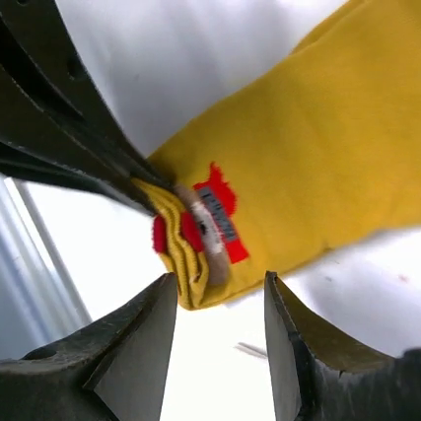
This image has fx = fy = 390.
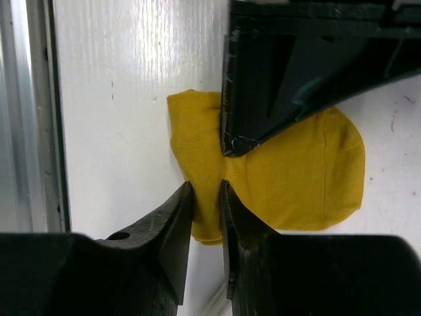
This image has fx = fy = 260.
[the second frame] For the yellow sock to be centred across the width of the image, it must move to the left.
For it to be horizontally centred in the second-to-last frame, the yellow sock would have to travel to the left.
